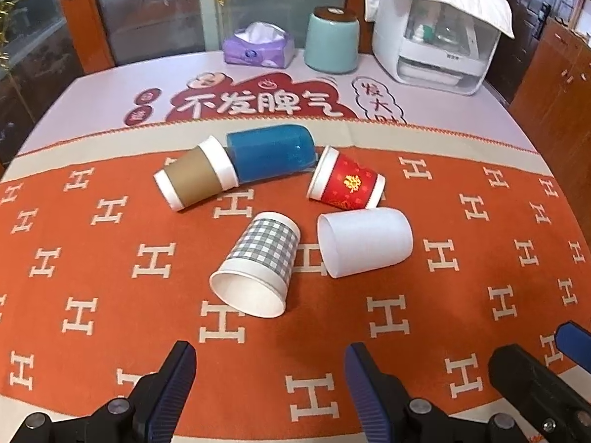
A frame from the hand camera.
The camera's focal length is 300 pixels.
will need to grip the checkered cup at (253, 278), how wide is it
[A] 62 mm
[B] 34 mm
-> [A]
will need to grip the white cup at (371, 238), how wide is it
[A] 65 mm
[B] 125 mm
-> [A]
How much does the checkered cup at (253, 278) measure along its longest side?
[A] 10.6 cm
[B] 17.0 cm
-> [A]
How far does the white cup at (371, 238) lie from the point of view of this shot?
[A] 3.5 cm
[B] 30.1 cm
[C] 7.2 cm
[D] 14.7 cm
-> [B]
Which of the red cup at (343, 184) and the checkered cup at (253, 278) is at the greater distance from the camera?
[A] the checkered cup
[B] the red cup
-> [B]
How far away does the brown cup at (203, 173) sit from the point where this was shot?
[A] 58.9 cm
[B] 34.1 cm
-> [B]
